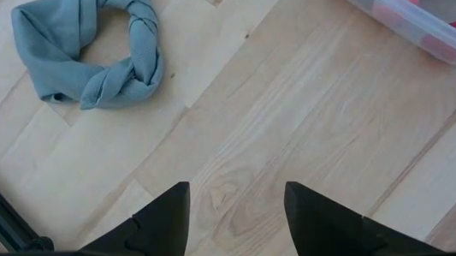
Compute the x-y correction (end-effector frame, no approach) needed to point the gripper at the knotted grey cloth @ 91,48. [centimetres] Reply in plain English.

Depth aside, aligning with the knotted grey cloth @ 91,48 needs a move of 14.7 centimetres to the left and 5.5 centimetres up.

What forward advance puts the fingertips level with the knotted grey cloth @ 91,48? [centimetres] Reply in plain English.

The axial distance from the jaws to the knotted grey cloth @ 91,48 is 22.5 centimetres.

